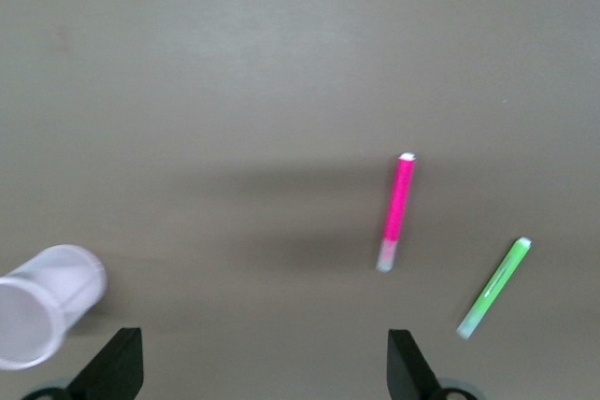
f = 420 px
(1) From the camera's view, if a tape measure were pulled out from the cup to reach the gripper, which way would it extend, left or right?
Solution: right
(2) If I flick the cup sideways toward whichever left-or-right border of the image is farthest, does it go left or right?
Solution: right
